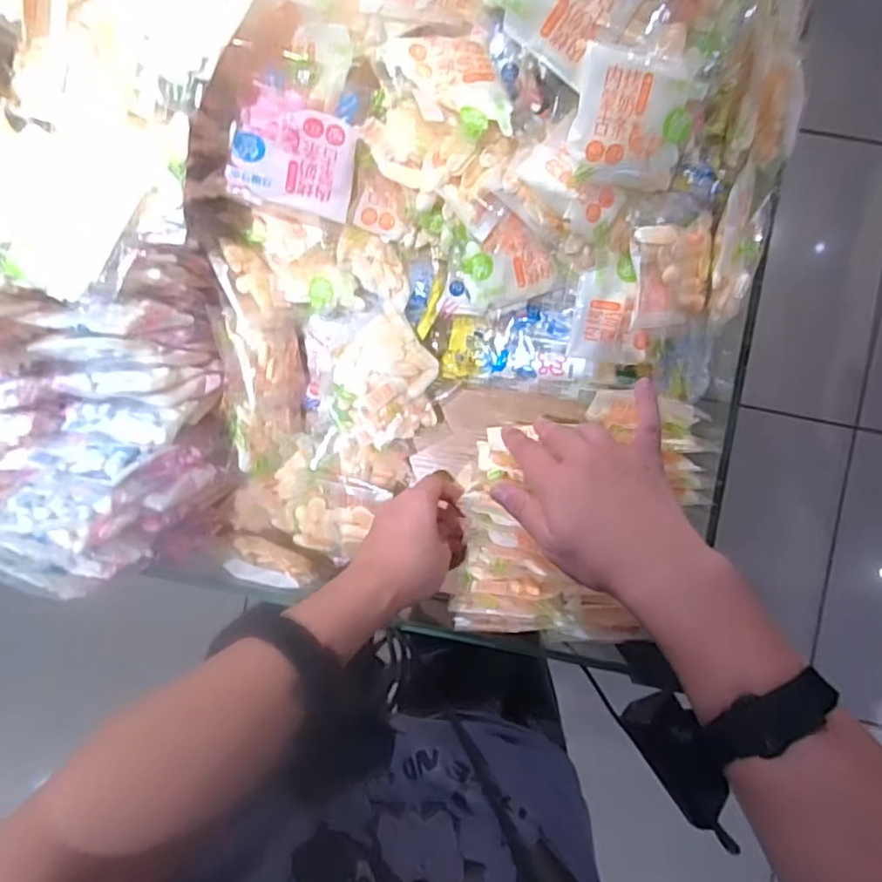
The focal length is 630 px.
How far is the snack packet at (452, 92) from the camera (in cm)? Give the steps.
Edges: (381, 46), (512, 135)
Real size ≈ 10.6 cm
Size in the image = √((512 − 381)² + (135 − 46)²) = 158 px
Distance = focal length × real size / size in the image = 630 × 10.6 / 158 = 42.3 cm
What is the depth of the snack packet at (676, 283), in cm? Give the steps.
Edges: (666, 224), (666, 328)
Real size ≈ 8.0 cm
Size in the image = 328 − 224 = 104 px
Distance = focal length × real size / size in the image = 630 × 8.0 / 104 = 48.5 cm
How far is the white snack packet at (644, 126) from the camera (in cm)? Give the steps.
Edges: (651, 52), (624, 188)
Real size ≈ 9.3 cm
Size in the image = √((651 − 624)² + (188 − 52)²) = 139 px
Distance = focal length × real size / size in the image = 630 × 9.3 / 139 = 42.2 cm
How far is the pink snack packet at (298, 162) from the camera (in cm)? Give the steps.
Edges: (231, 132), (354, 168)
Real size ≈ 8.7 cm
Size in the image = √((354 − 231)² + (168 − 132)²) = 128 px
Distance = focal length × real size / size in the image = 630 × 8.7 / 128 = 42.8 cm
